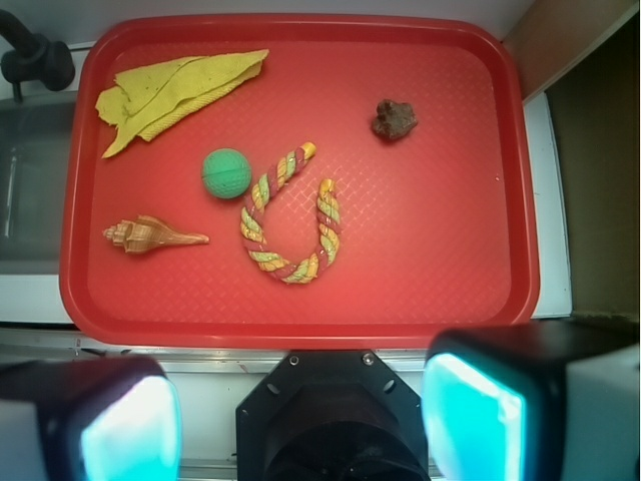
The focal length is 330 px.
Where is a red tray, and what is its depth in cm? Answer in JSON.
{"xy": [301, 325], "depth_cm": 27.0}
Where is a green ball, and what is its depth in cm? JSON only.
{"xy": [227, 173], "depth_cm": 25.0}
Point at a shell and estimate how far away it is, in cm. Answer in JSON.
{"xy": [151, 237], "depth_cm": 26.0}
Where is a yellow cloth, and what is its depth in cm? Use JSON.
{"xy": [171, 90], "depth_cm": 28.0}
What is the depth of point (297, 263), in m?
0.275
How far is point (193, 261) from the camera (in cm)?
27.8
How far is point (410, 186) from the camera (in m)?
0.282
